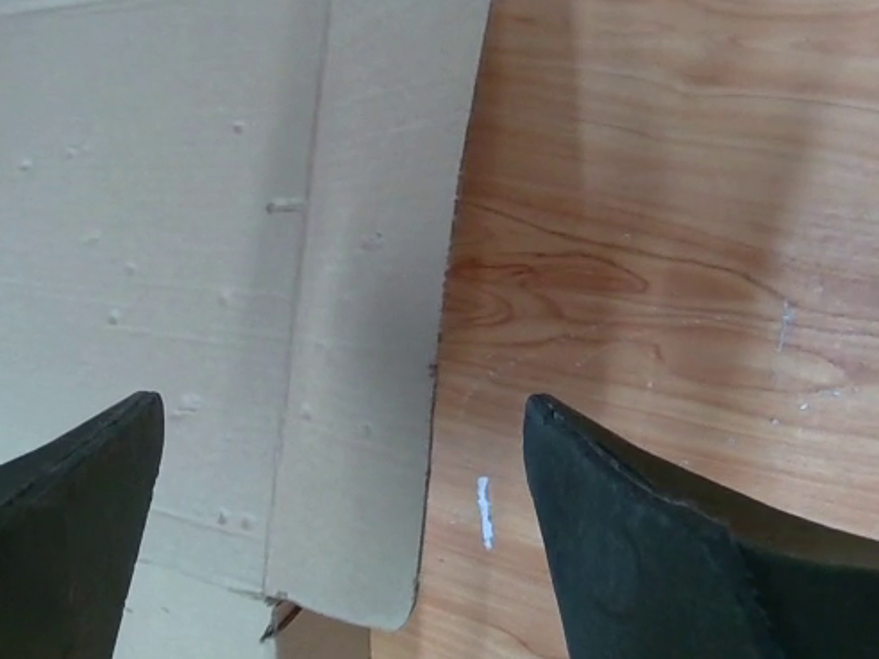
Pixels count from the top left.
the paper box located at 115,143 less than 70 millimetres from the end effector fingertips Nope.
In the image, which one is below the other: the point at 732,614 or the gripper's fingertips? The point at 732,614.
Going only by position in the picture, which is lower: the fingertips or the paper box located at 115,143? The fingertips.
